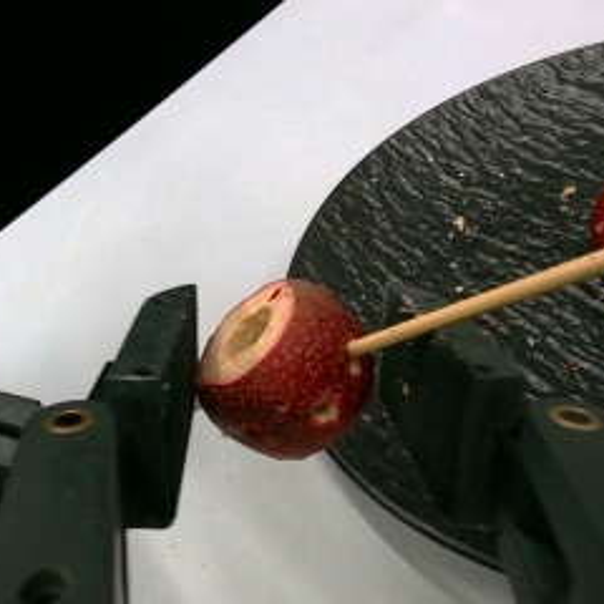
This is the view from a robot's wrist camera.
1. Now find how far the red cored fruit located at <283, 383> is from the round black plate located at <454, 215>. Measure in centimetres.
15.2
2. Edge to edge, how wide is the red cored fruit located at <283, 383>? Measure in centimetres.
2.9
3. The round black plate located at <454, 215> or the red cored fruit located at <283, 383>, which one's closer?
red cored fruit
